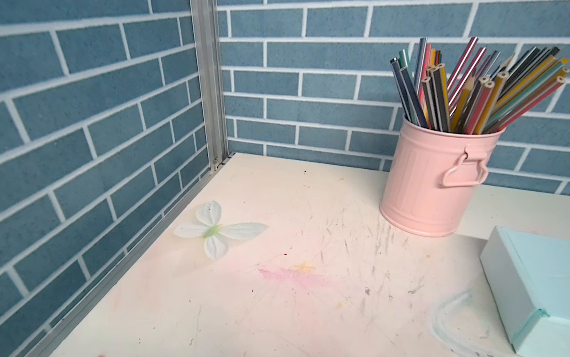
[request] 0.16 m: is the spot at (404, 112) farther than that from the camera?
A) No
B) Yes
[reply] B
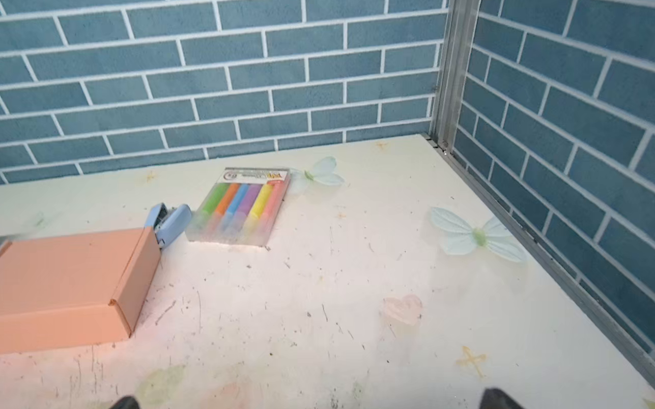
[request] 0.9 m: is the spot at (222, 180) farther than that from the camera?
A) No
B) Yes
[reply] A
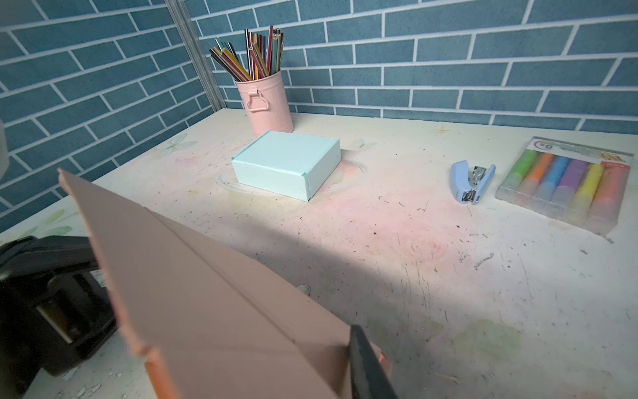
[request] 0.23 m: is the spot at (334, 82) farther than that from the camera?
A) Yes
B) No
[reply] A
